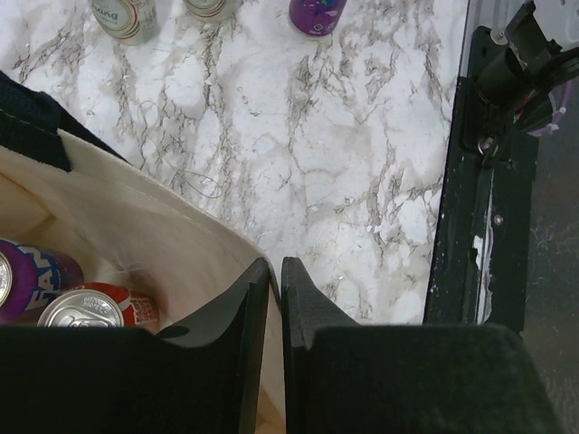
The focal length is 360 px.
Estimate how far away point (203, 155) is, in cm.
39.4
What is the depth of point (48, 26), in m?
0.39
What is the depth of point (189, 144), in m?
0.39
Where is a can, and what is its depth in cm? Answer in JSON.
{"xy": [129, 20], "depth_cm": 36.4}
